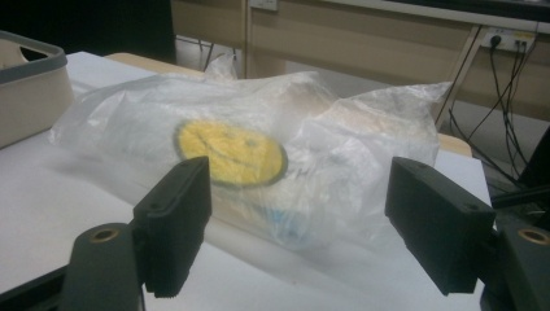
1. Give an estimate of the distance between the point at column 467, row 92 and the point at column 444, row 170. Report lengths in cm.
129.9 centimetres.
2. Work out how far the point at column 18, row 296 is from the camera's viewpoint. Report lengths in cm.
5.7 centimetres.
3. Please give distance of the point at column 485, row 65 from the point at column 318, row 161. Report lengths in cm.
145.0 centimetres.
